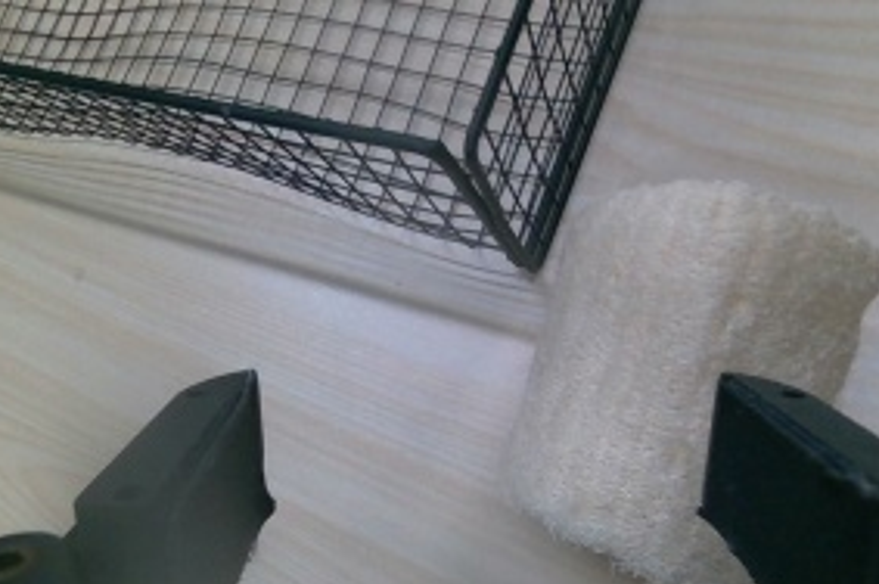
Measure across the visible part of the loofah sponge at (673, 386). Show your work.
Actual size: about 7.5 cm
Endpoints: (610, 555), (750, 186)
Size in the image = sqrt((750 - 610)^2 + (555 - 186)^2) = 395 px
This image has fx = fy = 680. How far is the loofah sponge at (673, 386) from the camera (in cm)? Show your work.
Distance from the camera = focal length * actual size / size in the image = 680 * 7.5 / 395 = 12.9 cm
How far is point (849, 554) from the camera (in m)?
0.068
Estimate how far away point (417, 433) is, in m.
0.211
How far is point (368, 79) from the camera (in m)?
0.242
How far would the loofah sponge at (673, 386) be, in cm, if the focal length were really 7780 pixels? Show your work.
Distance from the camera = focal length * actual size / size in the image = 7780 * 7.5 / 395 = 147.7 cm
